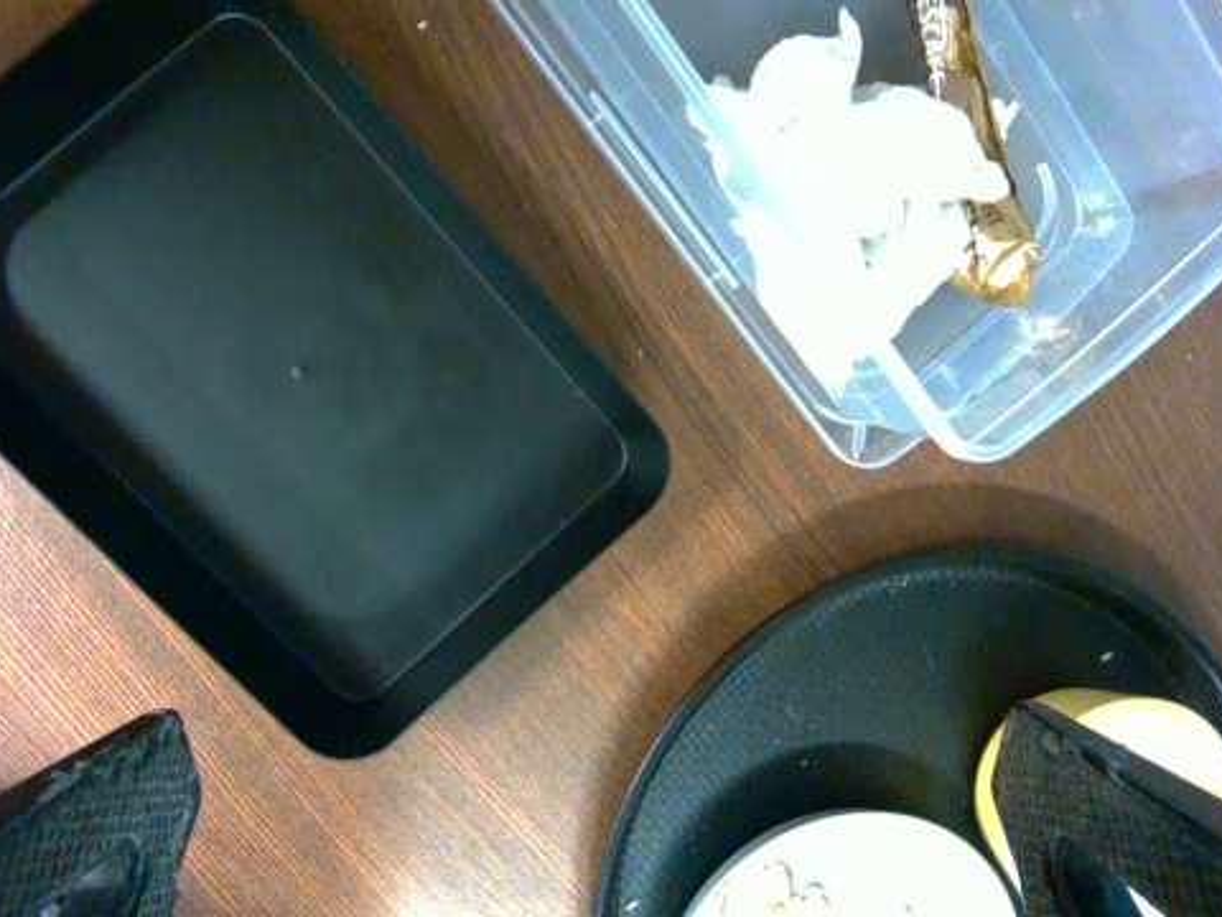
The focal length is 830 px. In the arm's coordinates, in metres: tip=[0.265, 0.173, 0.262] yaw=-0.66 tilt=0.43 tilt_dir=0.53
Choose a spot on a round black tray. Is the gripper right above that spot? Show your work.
Round black tray: pixel (841, 717)
Going straight down, the gripper lands at: (494, 502)
Error right in the picture: about 0.166 m
Error up in the picture: about -0.105 m
Picture right, in the arm's axes = (cos(yaw), sin(yaw)) = (cos(-0.66), sin(-0.66)) = (0.790, -0.613)
Picture up, in the arm's axes = (-sin(yaw), cos(yaw)) = (0.613, 0.790)
Move = error right * picture right + error up * picture up = 0.166 * (0.790, -0.613) + (-0.105) * (0.613, 0.790) = (0.067, -0.185) m
Goal = tip + move = (0.265, 0.173) + (0.067, -0.185) = (0.332, -0.012) m
Distance to move = sqrt(0.067^2 + (-0.185)^2) = 0.197 m
Lined up (within 0.02 m)? 0.197 >= 0.02, so no
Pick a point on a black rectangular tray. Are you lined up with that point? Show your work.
Black rectangular tray: pixel (169, 258)
Going straight down, the gripper lands at: (494, 502)
Error right in the picture: about -0.131 m
Error up in the picture: about 0.101 m
Picture right, in the arm's axes = (cos(yaw), sin(yaw)) = (cos(-0.66), sin(-0.66)) = (0.790, -0.613)
Picture up, in the arm's axes = (-sin(yaw), cos(yaw)) = (0.613, 0.790)
Move = error right * picture right + error up * picture up = -0.131 * (0.790, -0.613) + 0.101 * (0.613, 0.790) = (-0.042, 0.160) m
Goal = tip + move = (0.265, 0.173) + (-0.042, 0.160) = (0.223, 0.333) m
Distance to move = sqrt((-0.042)^2 + 0.160^2) = 0.165 m
Lined up (within 0.02 m)? 0.165 >= 0.02, so no
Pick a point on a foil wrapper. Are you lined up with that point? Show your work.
Foil wrapper: pixel (994, 276)
Going straight down, the gripper lands at: (494, 502)
Error right in the picture: about 0.220 m
Error up in the picture: about 0.102 m
Picture right, in the arm's axes = (cos(yaw), sin(yaw)) = (cos(-0.66), sin(-0.66)) = (0.790, -0.613)
Picture up, in the arm's axes = (-sin(yaw), cos(yaw)) = (0.613, 0.790)
Move = error right * picture right + error up * picture up = 0.220 * (0.790, -0.613) + 0.102 * (0.613, 0.790) = (0.236, -0.054) m
Goal = tip + move = (0.265, 0.173) + (0.236, -0.054) = (0.501, 0.119) m
Distance to move = sqrt(0.236^2 + (-0.054)^2) = 0.242 m
Lined up (within 0.02 m)? 0.242 >= 0.02, so no
